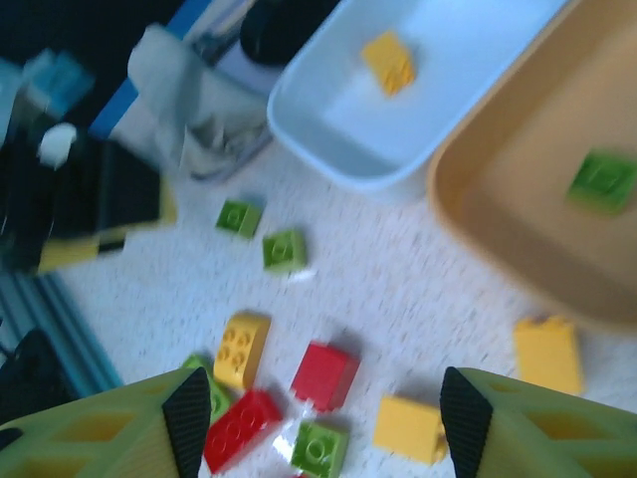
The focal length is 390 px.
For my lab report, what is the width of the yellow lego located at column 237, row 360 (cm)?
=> 3 centimetres
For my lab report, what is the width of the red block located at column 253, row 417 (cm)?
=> 3 centimetres
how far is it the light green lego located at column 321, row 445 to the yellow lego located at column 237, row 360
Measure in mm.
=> 96 millimetres
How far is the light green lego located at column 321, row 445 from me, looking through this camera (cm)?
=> 27 centimetres
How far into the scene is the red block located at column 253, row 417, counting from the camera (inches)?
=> 12 inches
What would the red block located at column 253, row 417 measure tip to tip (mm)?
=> 67 millimetres
